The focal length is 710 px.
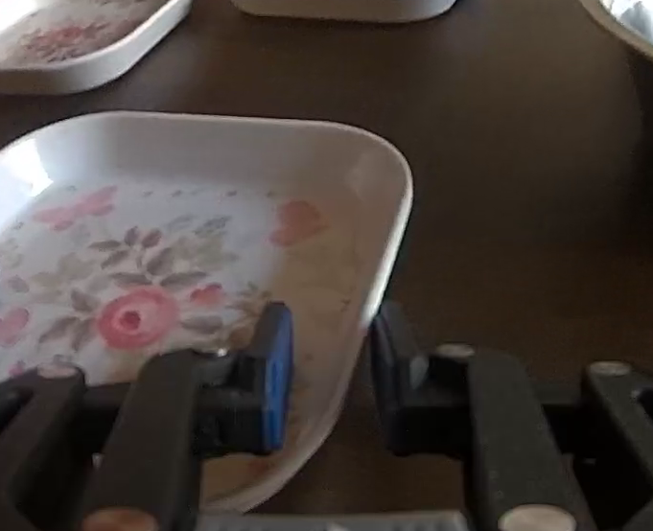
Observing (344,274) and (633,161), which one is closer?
(344,274)

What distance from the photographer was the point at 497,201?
0.23m

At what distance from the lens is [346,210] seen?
195 millimetres

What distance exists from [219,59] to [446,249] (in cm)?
18.4

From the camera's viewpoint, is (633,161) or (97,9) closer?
(633,161)

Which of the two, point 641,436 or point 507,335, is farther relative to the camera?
point 507,335

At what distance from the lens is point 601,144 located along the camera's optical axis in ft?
0.81

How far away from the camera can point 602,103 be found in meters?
0.27

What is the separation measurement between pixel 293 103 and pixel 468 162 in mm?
86

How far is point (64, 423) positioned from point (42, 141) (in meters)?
0.16

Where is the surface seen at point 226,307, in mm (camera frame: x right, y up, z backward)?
(-24, -10, -173)

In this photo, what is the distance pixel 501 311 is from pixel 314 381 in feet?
0.20

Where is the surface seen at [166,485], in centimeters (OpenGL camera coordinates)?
(-1.6, -2.2, -6.7)

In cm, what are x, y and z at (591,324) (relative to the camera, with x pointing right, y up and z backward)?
(7.0, -1.7, -18.0)

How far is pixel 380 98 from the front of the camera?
0.29m

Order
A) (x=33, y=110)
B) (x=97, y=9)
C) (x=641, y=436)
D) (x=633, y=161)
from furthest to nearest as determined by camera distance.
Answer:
(x=97, y=9)
(x=33, y=110)
(x=633, y=161)
(x=641, y=436)

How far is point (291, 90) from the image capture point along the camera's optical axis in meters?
0.30

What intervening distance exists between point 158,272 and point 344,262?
0.05 meters

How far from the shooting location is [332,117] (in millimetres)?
279

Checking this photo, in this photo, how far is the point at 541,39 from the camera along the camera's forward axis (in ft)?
1.05

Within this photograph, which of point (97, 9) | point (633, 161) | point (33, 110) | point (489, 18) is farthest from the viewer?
point (97, 9)

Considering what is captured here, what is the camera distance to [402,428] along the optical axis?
0.326 ft
